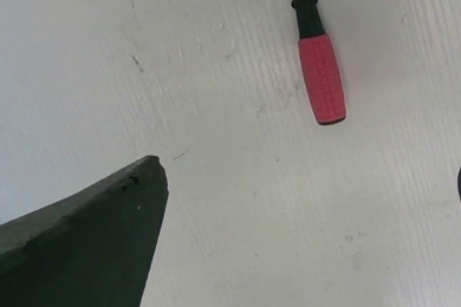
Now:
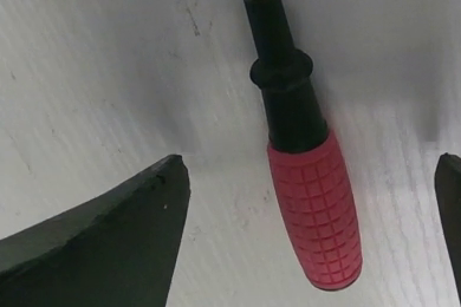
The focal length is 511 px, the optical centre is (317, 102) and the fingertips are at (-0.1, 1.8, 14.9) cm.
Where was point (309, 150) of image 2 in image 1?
[317, 36]
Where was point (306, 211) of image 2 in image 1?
[315, 69]
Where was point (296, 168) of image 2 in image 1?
[311, 44]
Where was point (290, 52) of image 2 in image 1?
out of view
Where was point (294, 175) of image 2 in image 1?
[310, 48]
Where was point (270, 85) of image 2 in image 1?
[299, 7]
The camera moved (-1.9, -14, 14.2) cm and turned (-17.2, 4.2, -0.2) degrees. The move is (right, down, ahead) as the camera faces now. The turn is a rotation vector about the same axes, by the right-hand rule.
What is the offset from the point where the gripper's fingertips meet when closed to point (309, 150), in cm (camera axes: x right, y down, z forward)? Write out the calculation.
In image 1: (317, 36)
Lens distortion: small
Without the rotation = (317, 36) rotated by (17.2, -4.2, 0.2) degrees = (278, -132)
Parallax in y = -132 − 150 = -282 px
Pixels from centre = -132 − 102 = -234 px
Depth = (focal length × move down − pixels from centre × move ahead) ÷ parallax = (511 × (-14) − (-234) × 14.2) ÷ (-282) = (-7154 − (-3322.8)) ÷ (-282) = -3831.2 ÷ (-282) = 13.6 cm
Right of the camera = (x − centre x) × depth ÷ focal length = (309 − 317) × 13.6 ÷ 511 = -0.2 cm
Down from the camera = (y − centre y) × depth ÷ focal length = (150 − 102) × 13.6 ÷ 511 = 1.3 cm
From the fingertips = (right, down, depth) − fingertips = (-0.2, 1.3, 13.6) − (-0.1, 1.8, 14.9) = (-0.1, -0.5, -1.3) cm
Between the fingers? maybe
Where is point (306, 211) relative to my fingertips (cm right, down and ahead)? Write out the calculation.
In image 1: (315, 69)
Lens distortion: small
Without the rotation = (315, 69) rotated by (17.2, -4.2, 0.2) degrees = (276, -94)
Parallax in y = -94 − 211 = -305 px
Pixels from centre = -94 − 102 = -196 px
Depth = (focal length × move down − pixels from centre × move ahead) ÷ parallax = (511 × (-14) − (-196) × 14.2) ÷ (-305) = (-7154 − (-2783.2)) ÷ (-305) = -4370.8 ÷ (-305) = 14.3 cm
Right of the camera = (x − centre x) × depth ÷ focal length = (306 − 317) × 14.3 ÷ 511 = -0.3 cm
Down from the camera = (y − centre y) × depth ÷ focal length = (211 − 102) × 14.3 ÷ 511 = 3.1 cm
From the fingertips = (right, down, depth) − fingertips = (-0.3, 3.1, 14.3) − (-0.1, 1.8, 14.9) = (-0.2, 1.3, -0.6) cm
Between the fingers? yes
